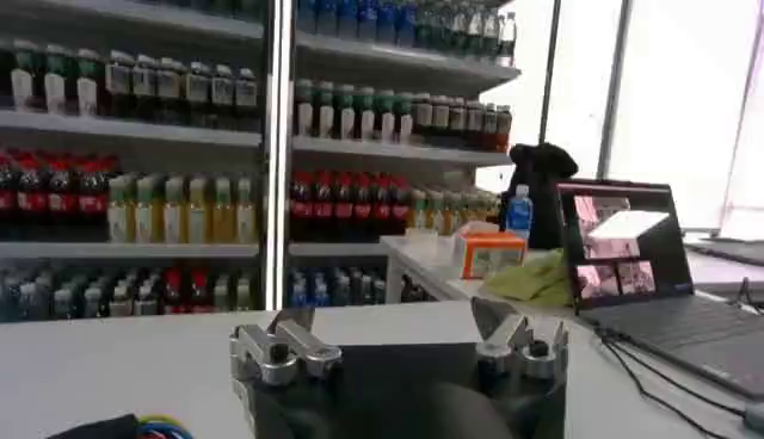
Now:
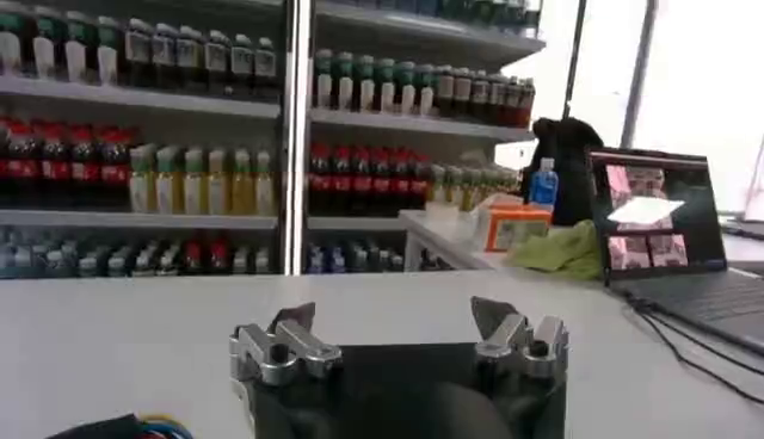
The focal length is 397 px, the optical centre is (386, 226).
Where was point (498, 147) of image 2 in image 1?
[478, 170]
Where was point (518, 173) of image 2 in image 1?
[497, 197]
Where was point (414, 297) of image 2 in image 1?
[387, 332]
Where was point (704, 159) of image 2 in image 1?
[668, 187]
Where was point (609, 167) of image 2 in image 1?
[577, 198]
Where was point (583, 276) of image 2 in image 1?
[555, 304]
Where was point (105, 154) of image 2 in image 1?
[83, 184]
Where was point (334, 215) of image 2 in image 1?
[316, 241]
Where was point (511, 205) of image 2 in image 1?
[487, 233]
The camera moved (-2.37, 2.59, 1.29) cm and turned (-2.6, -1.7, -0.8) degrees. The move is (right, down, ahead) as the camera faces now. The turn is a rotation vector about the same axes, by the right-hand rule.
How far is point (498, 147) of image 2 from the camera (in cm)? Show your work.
Same point in image 1: (478, 170)
Lens distortion: small
Without the rotation = (478, 170) rotated by (2.6, 1.7, 0.8) degrees = (492, 152)
Disparity in x = 492 − 498 = -6 px, too small to triangulate
Depth ≈ 181.9 cm
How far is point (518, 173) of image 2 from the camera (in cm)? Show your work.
Same point in image 1: (497, 197)
Lens distortion: small
Without the rotation = (497, 197) rotated by (2.6, 1.7, 0.8) degrees = (511, 180)
Disparity in x = 511 − 518 = -7 px, too small to triangulate
Depth ≈ 160.0 cm
